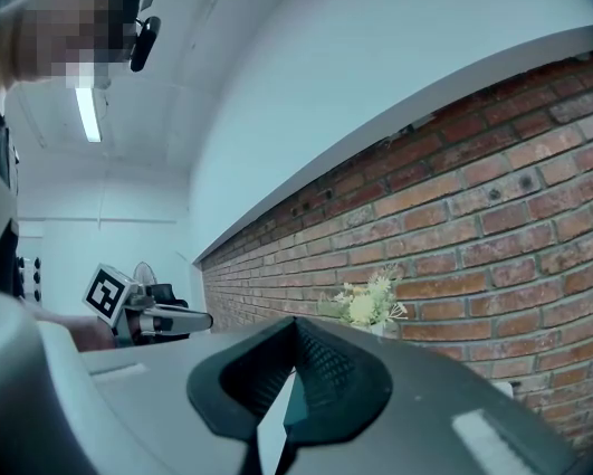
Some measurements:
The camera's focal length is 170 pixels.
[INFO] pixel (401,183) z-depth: 40.5 cm
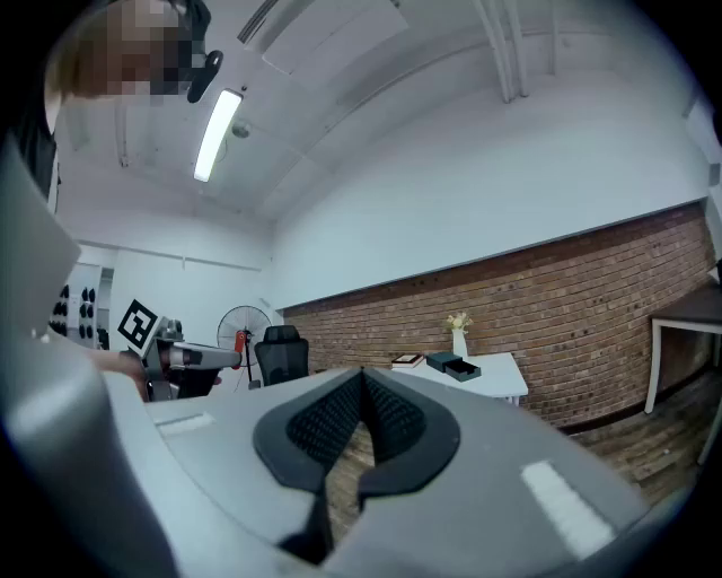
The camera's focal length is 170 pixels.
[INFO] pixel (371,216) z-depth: 160.4 cm
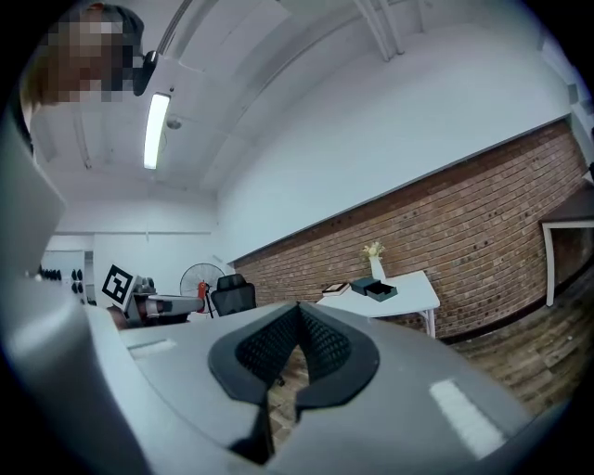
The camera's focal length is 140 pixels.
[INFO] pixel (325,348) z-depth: 7.1 cm
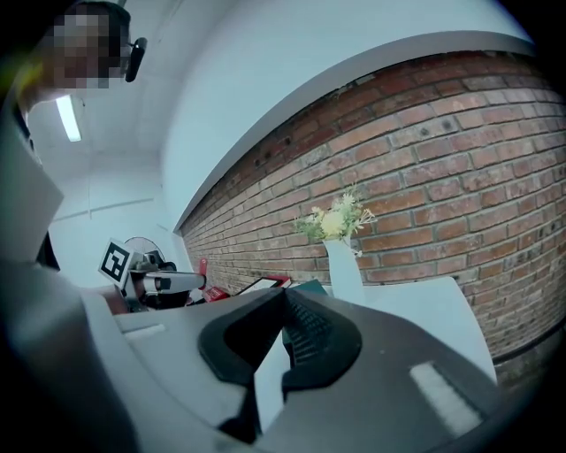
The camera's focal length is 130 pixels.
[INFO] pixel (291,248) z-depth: 61.1 cm
